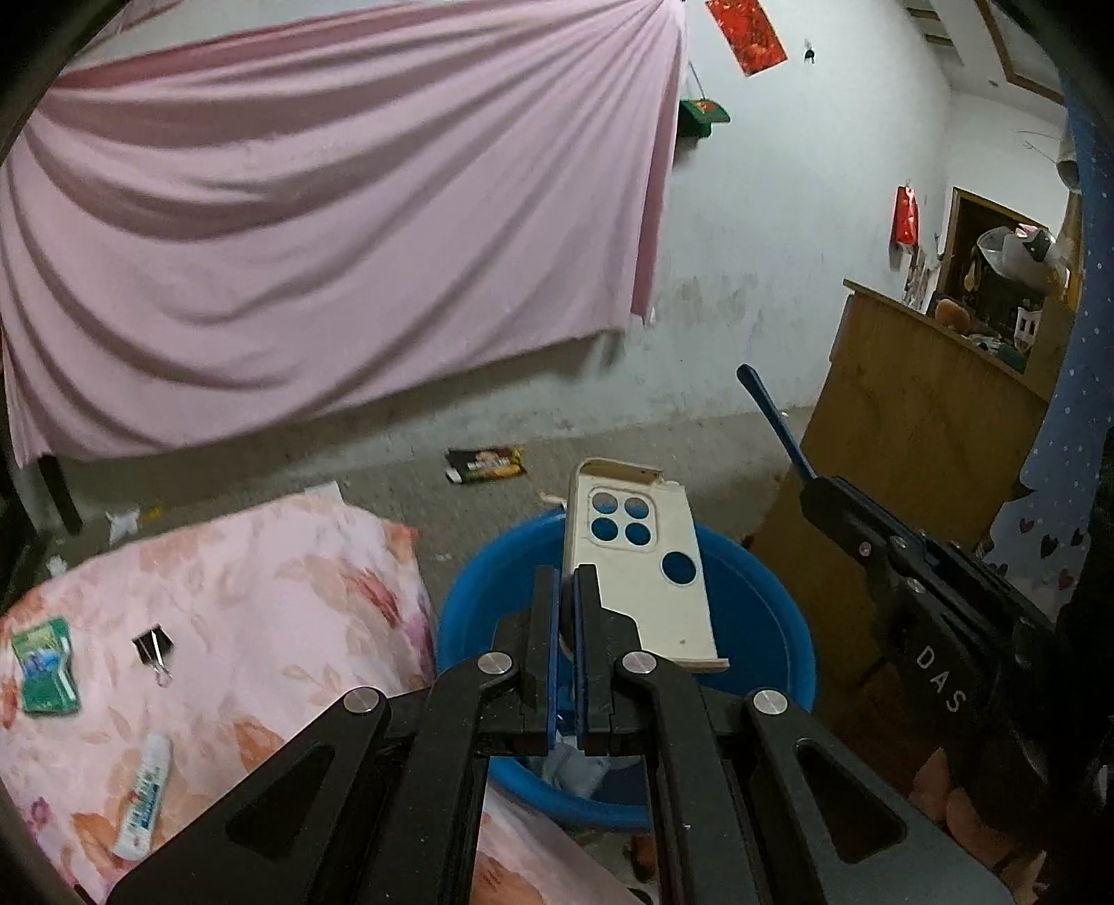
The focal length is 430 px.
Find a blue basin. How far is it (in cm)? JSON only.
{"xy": [766, 606], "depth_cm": 30.7}
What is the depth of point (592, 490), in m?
0.156
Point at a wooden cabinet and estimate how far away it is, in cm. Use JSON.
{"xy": [906, 453], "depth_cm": 51.9}
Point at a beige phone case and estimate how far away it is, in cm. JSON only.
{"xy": [641, 557], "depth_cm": 13.9}
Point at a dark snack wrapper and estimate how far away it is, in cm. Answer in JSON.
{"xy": [484, 463], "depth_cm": 120.2}
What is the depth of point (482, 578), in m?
0.307
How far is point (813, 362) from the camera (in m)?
1.847
